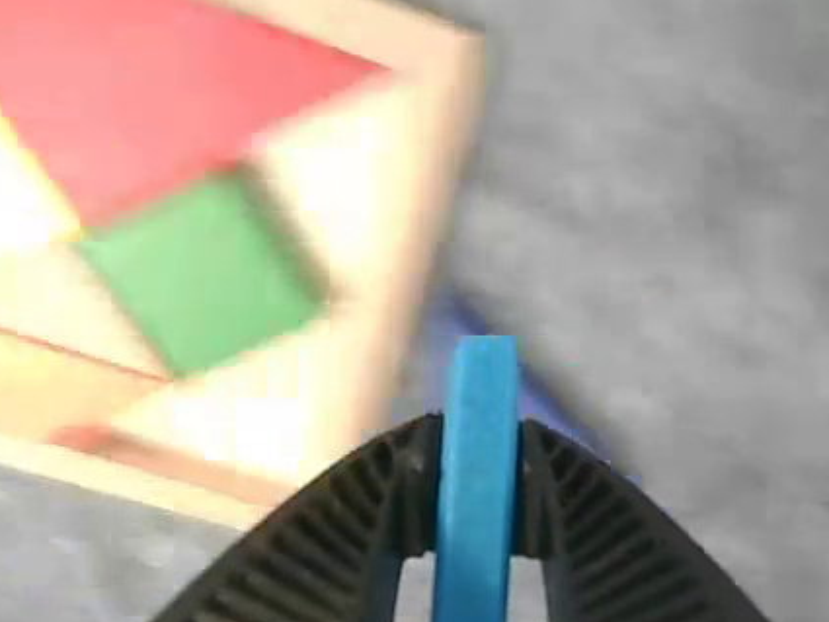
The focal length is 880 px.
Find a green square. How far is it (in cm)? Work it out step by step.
Position in the image: (201, 270)
Opposite edges: (158, 202), (249, 348)
Size in pixels = sqrt((249 - 158)**2 + (348 - 202)**2) = 172 px
True size ~ 3.4 cm
Depth = focal length * true size / size in pixels = 880 * 3.4 / 172 = 17.4 cm
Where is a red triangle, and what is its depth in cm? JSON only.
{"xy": [137, 88], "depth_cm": 15.9}
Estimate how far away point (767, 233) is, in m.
0.181
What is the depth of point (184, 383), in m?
0.191
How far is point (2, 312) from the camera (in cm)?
18.0
